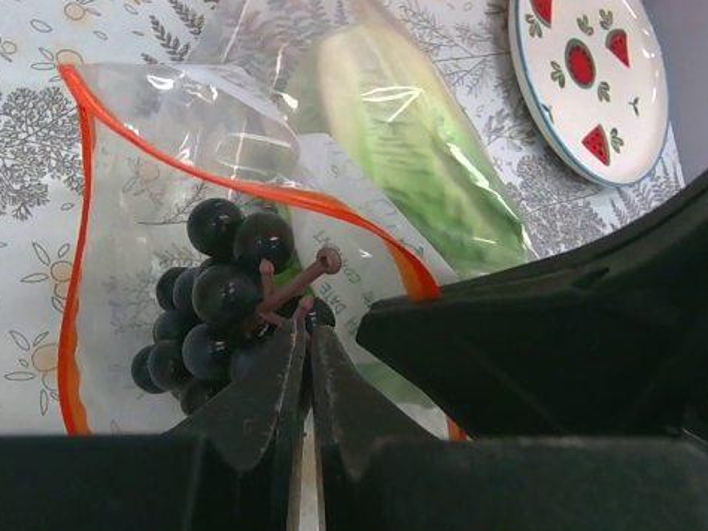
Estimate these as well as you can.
the spot at column 133, row 220 distance to camera ... 25.0 cm
depth to the spot at column 261, row 158 ... 19.2 cm
depth to the spot at column 547, row 308 ... 14.7 cm
Euclidean distance the spot at column 646, row 17 to the spot at column 547, row 252 ... 26.3 cm
less depth (the spot at column 27, row 228 vs the spot at column 646, row 17) ... the spot at column 27, row 228
the spot at column 546, row 330 camera range ... 15.0 cm
the spot at column 261, row 158 to the spot at column 27, row 228 dist ... 11.7 cm
